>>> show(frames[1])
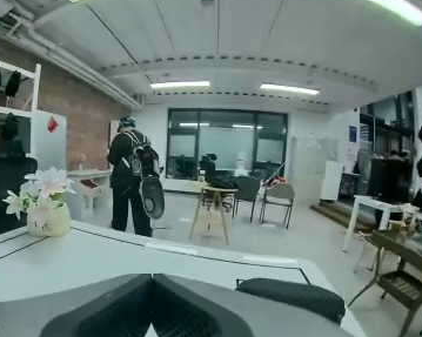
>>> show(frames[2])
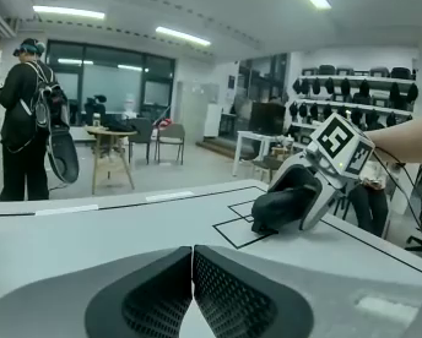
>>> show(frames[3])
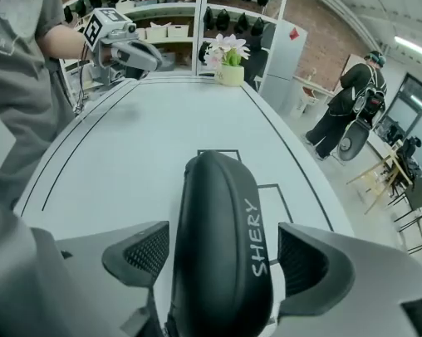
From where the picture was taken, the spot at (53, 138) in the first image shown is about 1.49 m away.
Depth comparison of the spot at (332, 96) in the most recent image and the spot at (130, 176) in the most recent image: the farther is the spot at (332, 96) in the most recent image.
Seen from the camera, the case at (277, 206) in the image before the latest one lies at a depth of 0.30 m.
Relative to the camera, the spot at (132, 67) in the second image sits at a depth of 4.11 m.
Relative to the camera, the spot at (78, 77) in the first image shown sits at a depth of 2.34 m.
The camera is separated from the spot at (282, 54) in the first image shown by 2.86 m.
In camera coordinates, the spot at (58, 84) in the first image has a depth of 1.99 m.
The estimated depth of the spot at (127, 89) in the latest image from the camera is 0.40 m.
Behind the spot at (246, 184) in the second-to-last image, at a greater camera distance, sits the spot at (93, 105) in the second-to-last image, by 2.40 m.
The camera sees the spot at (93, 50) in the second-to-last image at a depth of 3.43 m.
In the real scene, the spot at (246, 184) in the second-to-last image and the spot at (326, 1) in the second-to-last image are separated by 2.50 m, point to point.
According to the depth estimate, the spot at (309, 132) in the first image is 4.97 m from the camera.
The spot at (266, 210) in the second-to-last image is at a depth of 0.30 m.
